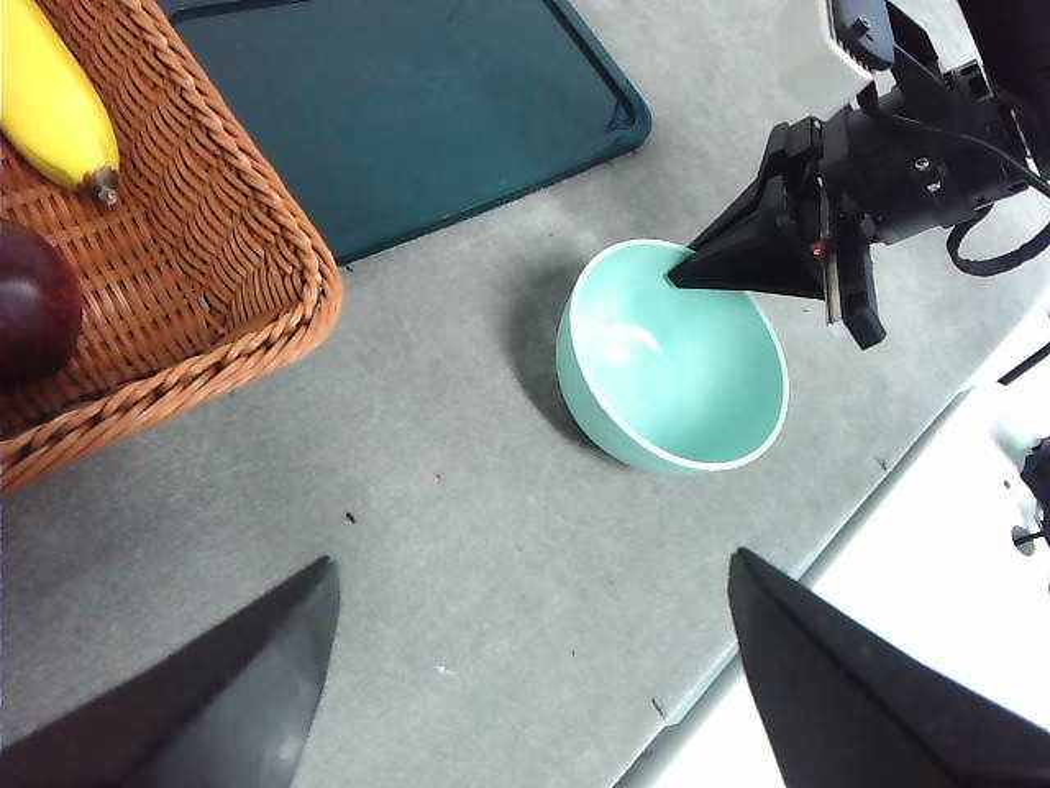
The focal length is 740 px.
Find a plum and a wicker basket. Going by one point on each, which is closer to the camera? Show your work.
Plum: pixel (28, 306), depth ~ 23.6 cm
Wicker basket: pixel (220, 248), depth ~ 30.2 cm
Compare the depths: 23.6 < 30.2
Closer: plum
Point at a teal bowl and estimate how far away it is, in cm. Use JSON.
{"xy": [673, 360], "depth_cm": 40.9}
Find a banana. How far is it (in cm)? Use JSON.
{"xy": [48, 89], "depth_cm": 27.9}
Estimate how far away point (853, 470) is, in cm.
44.4
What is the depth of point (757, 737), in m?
0.347
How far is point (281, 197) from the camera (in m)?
0.287
